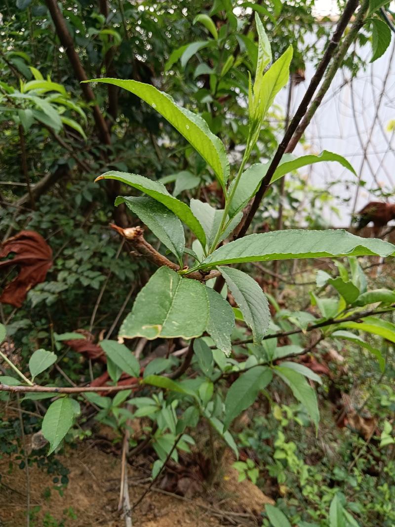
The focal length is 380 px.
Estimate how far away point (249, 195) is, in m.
0.248
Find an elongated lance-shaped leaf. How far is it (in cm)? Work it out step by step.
Location: (181, 124)
Edge pixels: (92, 79), (228, 164)
Size in pixels = √((228 - 92)² + (164 - 79)²) = 160 px
True size ≈ 9.0 cm
Depth = focal length · true size / size in pixels = 380 · 9.0 / 160 = 21.4 cm
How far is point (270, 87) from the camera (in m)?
0.211
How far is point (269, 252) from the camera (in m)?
0.186
